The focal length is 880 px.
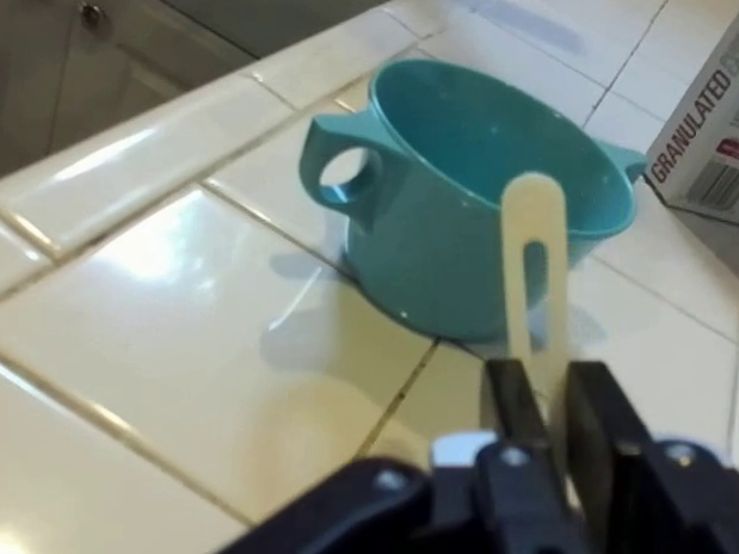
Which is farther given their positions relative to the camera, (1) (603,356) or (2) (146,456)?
(1) (603,356)

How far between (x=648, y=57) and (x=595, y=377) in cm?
57.2

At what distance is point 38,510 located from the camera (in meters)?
0.194

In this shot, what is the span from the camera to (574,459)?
15.9cm

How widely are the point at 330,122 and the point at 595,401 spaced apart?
0.131 metres

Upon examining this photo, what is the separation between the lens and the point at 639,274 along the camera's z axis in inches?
15.57

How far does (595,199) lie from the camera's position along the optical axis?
1.026 ft

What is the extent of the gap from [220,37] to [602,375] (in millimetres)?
796

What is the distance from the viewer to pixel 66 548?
0.190 metres

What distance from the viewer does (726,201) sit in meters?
0.467

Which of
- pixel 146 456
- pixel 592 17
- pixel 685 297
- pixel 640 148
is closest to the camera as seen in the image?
pixel 146 456

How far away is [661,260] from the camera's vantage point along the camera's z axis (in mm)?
416

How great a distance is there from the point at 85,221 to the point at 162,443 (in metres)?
0.087

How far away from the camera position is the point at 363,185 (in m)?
0.271

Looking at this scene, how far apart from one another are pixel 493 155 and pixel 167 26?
0.655 m

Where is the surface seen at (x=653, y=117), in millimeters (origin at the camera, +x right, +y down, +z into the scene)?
(184, -103, 567)

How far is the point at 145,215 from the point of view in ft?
0.946

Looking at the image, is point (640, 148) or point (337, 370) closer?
point (337, 370)

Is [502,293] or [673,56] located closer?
[502,293]

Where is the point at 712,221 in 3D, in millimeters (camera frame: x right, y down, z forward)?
(187, -30, 476)

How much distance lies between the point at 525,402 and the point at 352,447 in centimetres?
10.8

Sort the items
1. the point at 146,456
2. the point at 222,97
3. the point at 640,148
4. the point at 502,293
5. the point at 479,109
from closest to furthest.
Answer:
the point at 146,456
the point at 502,293
the point at 479,109
the point at 222,97
the point at 640,148

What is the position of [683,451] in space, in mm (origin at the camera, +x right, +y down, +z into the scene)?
(46, 26, 127)
